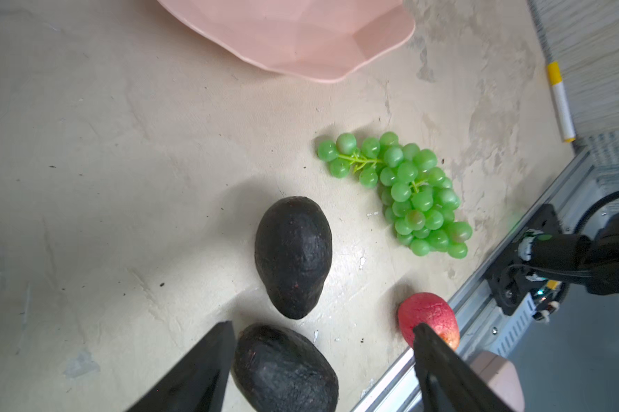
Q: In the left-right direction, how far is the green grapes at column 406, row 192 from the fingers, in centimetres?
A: 7.4 centimetres to the right
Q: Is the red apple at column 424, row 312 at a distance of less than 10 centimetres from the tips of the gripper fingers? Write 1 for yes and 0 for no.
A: 0
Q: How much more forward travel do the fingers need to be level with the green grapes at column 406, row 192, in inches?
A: 5.3 inches
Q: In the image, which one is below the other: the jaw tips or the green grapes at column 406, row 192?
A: the jaw tips
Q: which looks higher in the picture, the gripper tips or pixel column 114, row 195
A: pixel column 114, row 195
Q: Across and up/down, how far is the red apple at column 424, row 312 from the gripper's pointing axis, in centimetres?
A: 9.3 centimetres to the right and 9.5 centimetres down
